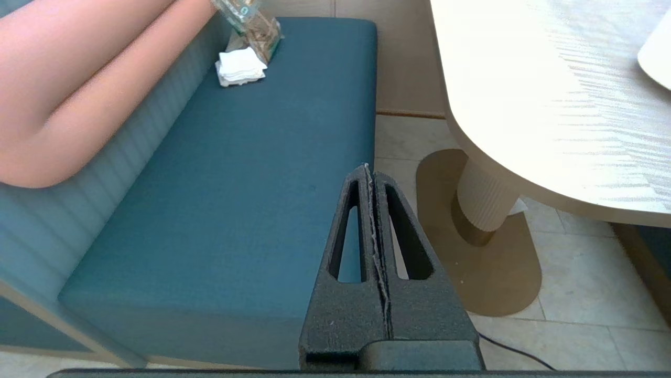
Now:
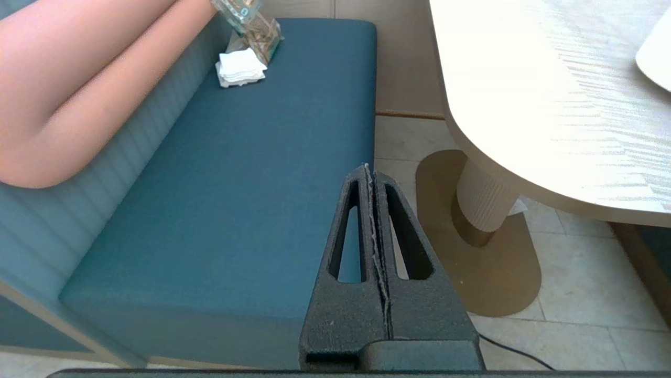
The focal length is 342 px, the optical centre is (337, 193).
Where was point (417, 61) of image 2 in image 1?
[417, 60]
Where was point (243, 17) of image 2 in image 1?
[243, 15]
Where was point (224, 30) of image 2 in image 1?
[224, 29]
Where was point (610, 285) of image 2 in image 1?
[611, 285]
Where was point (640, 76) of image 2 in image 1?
[642, 75]
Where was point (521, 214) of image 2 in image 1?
[521, 213]
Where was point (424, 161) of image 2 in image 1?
[425, 160]
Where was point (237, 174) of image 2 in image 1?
[237, 173]
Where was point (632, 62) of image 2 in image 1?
[634, 61]
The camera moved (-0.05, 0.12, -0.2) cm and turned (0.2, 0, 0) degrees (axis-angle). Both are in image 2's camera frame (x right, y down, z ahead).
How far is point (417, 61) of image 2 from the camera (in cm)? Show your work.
In image 1: (417, 60)
Lens distortion: small
With the camera's turn undone = (417, 60) rotated by (-0.2, 0, 0) degrees = (417, 61)
Parallax in x = 417 - 417 = 0 px, too small to triangulate
Estimated depth: about 153.9 cm
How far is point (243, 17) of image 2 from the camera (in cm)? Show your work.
In image 1: (243, 15)
Lens distortion: small
With the camera's turn undone = (243, 15) rotated by (-0.2, 0, 0) degrees = (243, 17)
Parallax in x = 243 - 243 = 0 px, too small to triangulate
Estimated depth: about 102.8 cm
